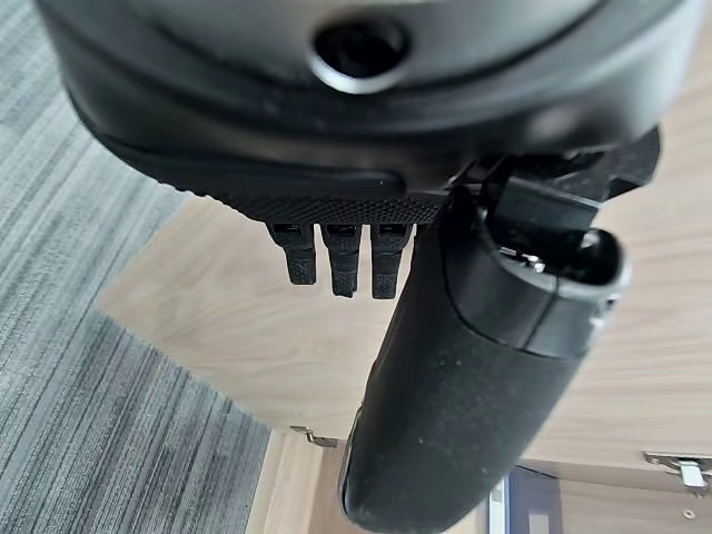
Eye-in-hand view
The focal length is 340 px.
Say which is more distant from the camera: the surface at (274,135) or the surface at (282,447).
the surface at (282,447)

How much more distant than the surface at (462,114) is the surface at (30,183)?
about 46.9 cm

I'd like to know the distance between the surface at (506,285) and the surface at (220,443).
about 71.8 cm

